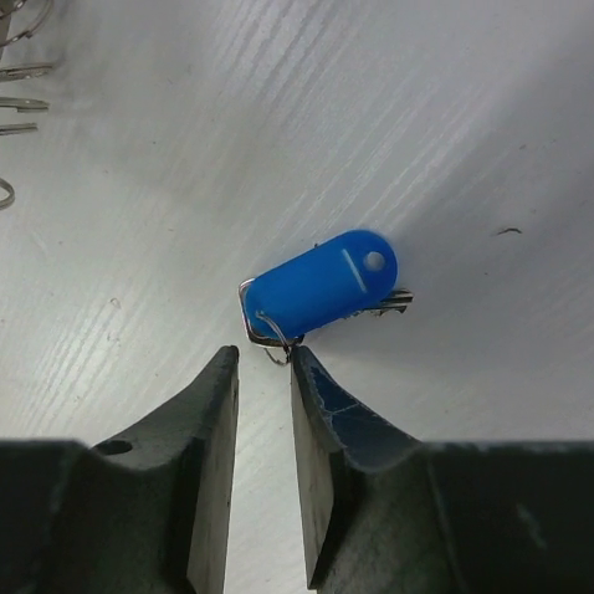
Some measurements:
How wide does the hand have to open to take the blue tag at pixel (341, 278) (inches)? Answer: 0.8
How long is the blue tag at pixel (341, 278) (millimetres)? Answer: 45
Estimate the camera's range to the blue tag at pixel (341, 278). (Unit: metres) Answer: 0.131
